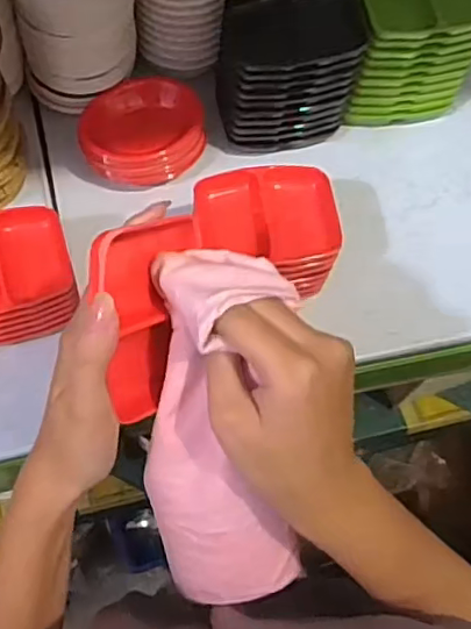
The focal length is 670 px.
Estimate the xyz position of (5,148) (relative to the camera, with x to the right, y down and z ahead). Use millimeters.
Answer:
(-173, -125, 495)

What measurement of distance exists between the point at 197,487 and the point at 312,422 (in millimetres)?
83

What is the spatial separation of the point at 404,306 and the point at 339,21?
0.728 feet

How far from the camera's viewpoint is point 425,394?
0.654 m

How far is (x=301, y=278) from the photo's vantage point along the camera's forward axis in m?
0.487

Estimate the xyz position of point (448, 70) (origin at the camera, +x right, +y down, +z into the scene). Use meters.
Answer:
(0.167, -0.192, 0.561)

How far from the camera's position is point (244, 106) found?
526 millimetres

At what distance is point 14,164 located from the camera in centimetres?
51.2

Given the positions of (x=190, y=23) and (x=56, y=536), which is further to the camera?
(x=190, y=23)

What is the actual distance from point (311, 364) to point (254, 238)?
20.0 cm

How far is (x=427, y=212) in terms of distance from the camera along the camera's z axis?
1.894ft

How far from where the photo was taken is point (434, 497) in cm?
101.9

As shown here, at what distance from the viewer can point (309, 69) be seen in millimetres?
509

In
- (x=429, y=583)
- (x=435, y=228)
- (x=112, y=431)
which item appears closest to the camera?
(x=112, y=431)

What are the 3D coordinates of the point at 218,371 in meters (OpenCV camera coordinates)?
(-0.009, 0.027, 0.315)

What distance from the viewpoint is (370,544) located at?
1.150 feet

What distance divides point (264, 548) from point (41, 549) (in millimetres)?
122

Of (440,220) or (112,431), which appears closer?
(112,431)

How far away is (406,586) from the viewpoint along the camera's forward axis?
359mm

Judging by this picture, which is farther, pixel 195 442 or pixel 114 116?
pixel 114 116

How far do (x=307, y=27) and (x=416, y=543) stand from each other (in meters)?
0.373

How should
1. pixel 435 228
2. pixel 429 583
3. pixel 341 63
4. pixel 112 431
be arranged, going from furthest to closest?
pixel 435 228 > pixel 341 63 > pixel 429 583 > pixel 112 431

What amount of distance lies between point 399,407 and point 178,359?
14.11 inches
